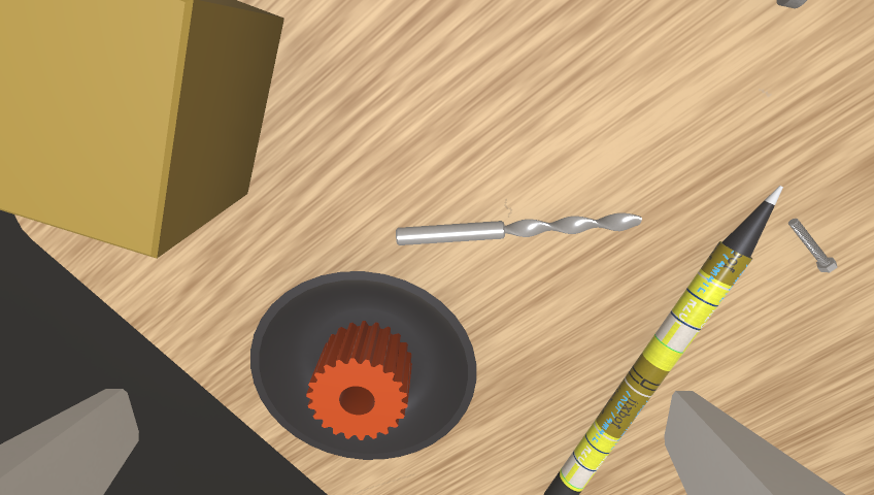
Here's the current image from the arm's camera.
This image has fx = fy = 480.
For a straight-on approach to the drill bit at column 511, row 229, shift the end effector thirty millimetres to the right and twelve millimetres up.
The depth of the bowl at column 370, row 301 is one hundred sixty-six millimetres.
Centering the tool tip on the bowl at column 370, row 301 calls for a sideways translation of seventeen millimetres to the left.
